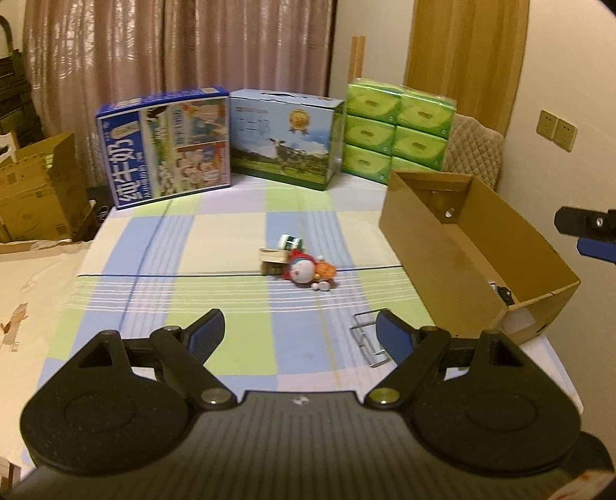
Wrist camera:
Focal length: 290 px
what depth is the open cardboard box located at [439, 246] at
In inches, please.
14.5 in
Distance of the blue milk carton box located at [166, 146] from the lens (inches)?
20.8 in
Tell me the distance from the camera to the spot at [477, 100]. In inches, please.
30.0 in
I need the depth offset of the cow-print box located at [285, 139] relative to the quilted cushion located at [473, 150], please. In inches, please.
-7.6 in
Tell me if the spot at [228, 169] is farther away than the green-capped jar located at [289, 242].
yes
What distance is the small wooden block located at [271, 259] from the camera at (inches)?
17.2 in
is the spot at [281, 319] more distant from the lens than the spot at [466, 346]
yes
